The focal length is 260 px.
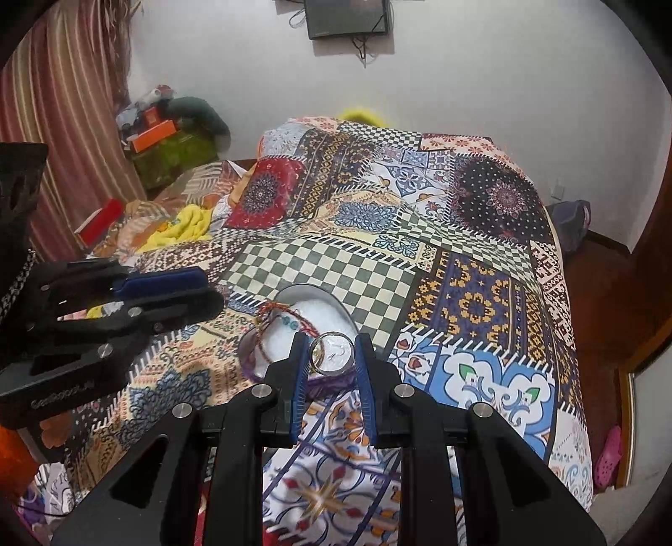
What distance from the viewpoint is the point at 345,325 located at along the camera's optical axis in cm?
21.4

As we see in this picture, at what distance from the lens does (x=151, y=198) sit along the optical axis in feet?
4.940

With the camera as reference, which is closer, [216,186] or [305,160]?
[305,160]

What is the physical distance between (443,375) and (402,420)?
0.148 m

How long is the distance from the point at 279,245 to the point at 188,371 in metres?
0.179

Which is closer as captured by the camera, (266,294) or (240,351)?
(240,351)

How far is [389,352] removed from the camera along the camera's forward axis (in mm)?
219

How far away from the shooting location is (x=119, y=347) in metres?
0.074

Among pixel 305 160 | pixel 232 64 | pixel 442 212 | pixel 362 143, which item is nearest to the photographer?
pixel 442 212

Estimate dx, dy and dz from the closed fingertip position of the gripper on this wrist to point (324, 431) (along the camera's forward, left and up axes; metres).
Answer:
(0.042, 0.003, -0.079)

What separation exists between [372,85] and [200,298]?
138.2 cm

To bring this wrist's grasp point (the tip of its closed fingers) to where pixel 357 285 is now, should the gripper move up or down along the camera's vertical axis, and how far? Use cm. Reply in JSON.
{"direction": "up", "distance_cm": 2.9}

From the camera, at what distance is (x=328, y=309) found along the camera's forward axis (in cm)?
22.8

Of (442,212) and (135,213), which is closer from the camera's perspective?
(442,212)

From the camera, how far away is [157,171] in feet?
4.295

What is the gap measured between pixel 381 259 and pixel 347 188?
283 millimetres

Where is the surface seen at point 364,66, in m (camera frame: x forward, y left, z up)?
(0.973, -0.183, 1.057)

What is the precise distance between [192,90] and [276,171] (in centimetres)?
149.5

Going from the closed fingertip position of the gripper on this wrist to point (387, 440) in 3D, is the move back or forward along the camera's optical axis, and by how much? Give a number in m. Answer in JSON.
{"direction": "back", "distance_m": 0.064}

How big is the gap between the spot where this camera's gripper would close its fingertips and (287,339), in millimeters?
86

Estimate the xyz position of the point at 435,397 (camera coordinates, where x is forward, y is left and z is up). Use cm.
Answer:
(17.8, -8.6, -9.5)

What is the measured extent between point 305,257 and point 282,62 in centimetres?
141.0

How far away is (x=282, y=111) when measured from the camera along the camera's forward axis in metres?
1.295

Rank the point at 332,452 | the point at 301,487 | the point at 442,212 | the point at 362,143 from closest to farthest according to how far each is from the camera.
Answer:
the point at 301,487 < the point at 332,452 < the point at 442,212 < the point at 362,143

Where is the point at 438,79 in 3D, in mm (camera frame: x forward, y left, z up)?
(898, -535, 962)

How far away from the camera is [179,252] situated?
0.341m

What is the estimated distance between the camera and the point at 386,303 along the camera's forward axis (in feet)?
0.823
